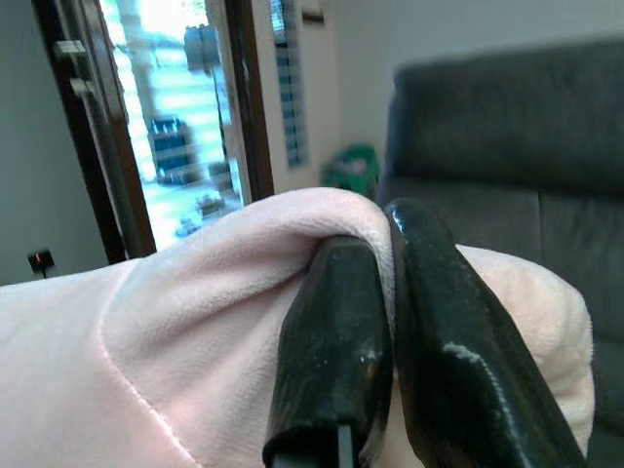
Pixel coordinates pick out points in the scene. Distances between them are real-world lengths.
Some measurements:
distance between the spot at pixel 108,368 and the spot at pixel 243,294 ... 1.5 inches
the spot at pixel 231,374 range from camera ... 3.3 inches
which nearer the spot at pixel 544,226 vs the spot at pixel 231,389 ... the spot at pixel 231,389
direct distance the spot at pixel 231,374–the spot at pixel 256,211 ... 1.4 inches
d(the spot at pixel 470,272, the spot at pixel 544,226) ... 22.4 inches
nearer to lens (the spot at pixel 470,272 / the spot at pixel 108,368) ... the spot at pixel 470,272
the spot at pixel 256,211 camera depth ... 3.5 inches
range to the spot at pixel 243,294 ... 3.3 inches
